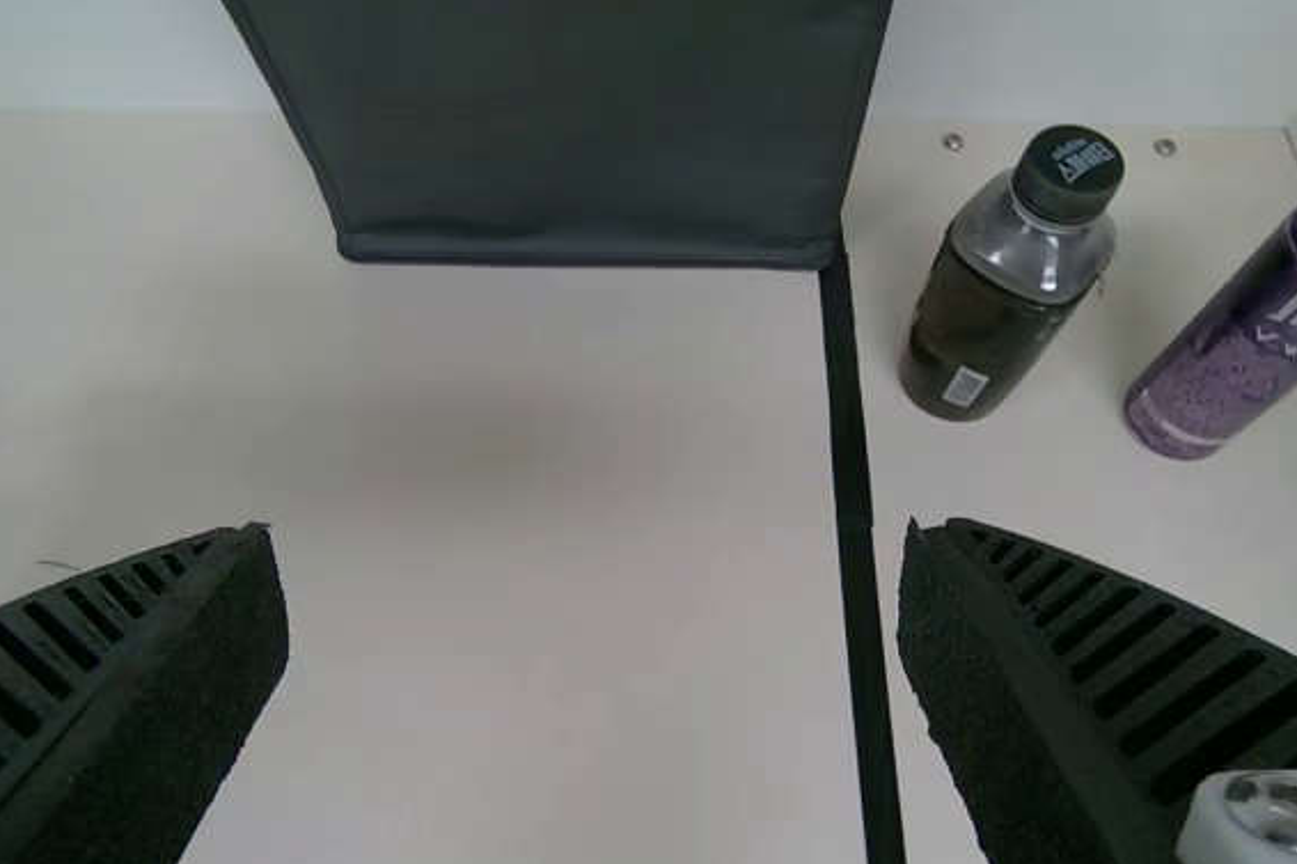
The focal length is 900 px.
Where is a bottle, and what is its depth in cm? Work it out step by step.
Pixel: (1025, 250)
Edges: (951, 226), (1069, 314)
Span in the image = sqrt((1069 - 951)**2 + (314 - 226)**2) = 147 px
Real span ~ 6.6 cm
Distance from the camera = focal length * real span / span in the image = 900 * 6.6 / 147 = 40.4 cm
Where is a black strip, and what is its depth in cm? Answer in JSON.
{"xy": [842, 354], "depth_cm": 51.9}
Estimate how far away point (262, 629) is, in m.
0.108
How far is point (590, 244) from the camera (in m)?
0.532
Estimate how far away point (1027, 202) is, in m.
0.371
